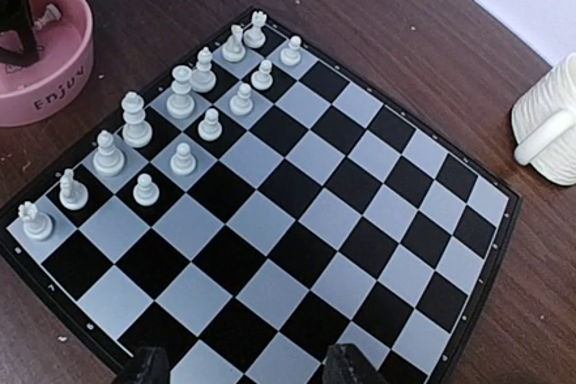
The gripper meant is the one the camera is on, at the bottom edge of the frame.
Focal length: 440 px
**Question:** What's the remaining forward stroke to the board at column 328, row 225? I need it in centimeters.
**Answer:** ~16.4 centimeters

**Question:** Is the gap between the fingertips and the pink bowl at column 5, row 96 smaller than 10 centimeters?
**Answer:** No

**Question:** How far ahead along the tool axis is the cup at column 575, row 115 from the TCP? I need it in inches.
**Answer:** ~8.2 inches

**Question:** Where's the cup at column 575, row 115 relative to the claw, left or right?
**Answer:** Right

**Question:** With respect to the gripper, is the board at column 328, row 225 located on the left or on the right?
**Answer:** Right

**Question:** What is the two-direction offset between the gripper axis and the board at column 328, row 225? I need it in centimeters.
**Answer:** Right by 5.3 centimeters, then down by 7.7 centimeters

